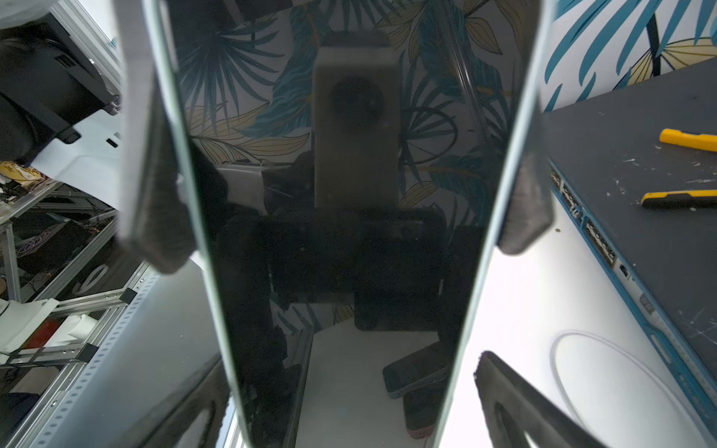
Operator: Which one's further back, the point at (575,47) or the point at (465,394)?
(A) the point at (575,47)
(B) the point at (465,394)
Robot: (A)
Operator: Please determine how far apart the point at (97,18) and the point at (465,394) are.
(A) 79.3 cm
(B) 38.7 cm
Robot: (A)
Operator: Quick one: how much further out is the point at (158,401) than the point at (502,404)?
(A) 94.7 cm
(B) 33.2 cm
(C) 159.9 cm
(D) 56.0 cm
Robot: (B)
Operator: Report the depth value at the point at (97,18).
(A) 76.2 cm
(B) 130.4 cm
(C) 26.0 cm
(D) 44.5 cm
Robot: (D)
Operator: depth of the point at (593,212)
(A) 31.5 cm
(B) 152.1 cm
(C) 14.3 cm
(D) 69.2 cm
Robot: (A)
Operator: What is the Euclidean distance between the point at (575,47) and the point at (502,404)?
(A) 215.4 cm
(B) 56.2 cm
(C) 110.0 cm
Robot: (B)
